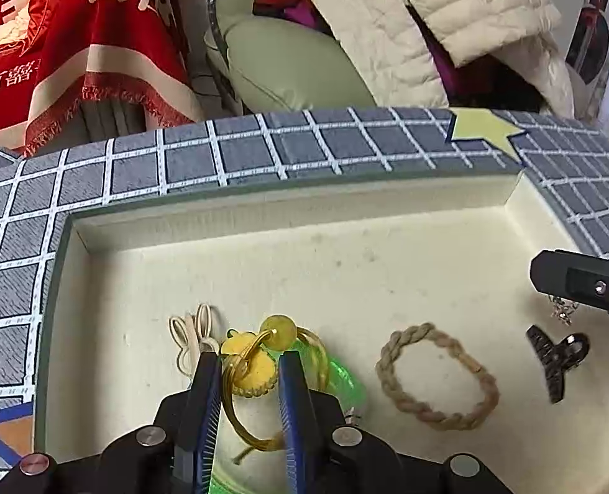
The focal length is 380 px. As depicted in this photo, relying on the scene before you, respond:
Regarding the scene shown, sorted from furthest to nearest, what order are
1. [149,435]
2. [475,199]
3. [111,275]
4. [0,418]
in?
1. [475,199]
2. [111,275]
3. [0,418]
4. [149,435]

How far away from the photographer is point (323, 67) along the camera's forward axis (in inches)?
20.65

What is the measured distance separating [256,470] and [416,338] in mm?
96

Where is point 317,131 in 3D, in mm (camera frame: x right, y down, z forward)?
(12, -91, 294)

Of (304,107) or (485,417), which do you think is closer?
(485,417)

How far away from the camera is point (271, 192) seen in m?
0.202

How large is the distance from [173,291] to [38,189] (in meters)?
0.147

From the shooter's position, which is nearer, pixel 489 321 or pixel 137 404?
pixel 137 404

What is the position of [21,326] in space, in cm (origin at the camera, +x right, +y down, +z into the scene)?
(-15.0, 4.2, 16.1)

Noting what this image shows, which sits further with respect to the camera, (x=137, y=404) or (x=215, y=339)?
(x=215, y=339)

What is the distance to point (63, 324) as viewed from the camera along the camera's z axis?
0.144 m

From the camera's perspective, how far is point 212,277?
0.195m

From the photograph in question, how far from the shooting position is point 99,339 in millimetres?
163

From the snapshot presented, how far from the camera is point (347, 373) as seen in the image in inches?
6.23

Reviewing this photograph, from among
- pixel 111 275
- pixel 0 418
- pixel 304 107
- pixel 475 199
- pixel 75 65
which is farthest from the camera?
pixel 75 65

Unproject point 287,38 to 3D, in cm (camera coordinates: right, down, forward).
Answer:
(-1.9, -35.4, 58.1)

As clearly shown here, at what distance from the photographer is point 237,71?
1.872 feet

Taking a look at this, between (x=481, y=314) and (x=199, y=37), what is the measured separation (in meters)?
1.450

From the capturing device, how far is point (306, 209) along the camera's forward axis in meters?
0.216

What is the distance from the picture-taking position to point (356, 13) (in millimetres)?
536

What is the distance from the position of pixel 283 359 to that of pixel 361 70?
0.504 m

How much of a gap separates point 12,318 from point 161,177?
0.136 meters

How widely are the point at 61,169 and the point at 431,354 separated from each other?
277 millimetres
